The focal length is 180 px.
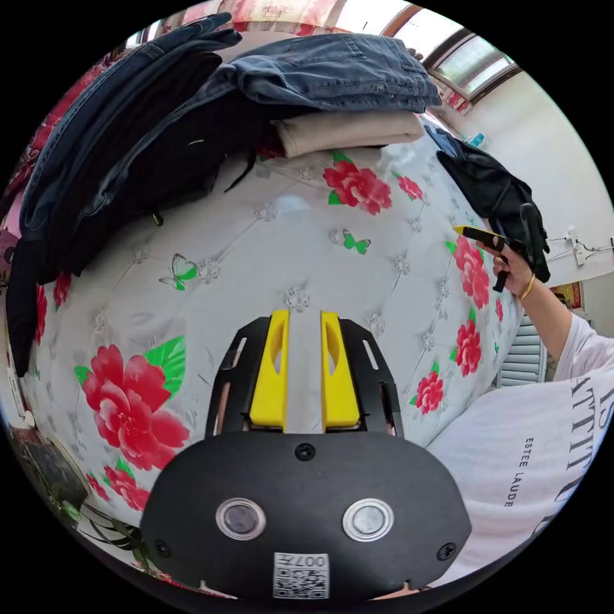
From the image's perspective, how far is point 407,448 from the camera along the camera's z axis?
44 mm

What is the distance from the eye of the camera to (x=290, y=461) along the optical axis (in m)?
0.043

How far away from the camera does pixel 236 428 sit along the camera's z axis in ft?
0.181

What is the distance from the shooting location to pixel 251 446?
46 mm

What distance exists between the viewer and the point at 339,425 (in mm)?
60

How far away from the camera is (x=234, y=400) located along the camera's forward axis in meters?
0.064

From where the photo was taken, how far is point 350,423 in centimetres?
6.0

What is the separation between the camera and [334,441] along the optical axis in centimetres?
4.8

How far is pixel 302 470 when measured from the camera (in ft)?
0.133
